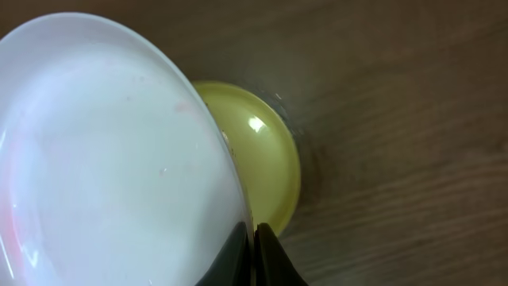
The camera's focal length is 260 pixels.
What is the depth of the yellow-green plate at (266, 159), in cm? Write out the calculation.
Physical span ≈ 15.1 cm
Edge pixels: (231, 85), (289, 218)
Span in pixels = √((289 − 231)² + (218 − 85)²) = 145 px
Distance = focal length × physical span / span in pixels = 260 × 15.1 / 145 = 27.1 cm
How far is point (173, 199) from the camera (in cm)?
10.5
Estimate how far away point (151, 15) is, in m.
0.295
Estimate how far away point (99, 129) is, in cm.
11.4
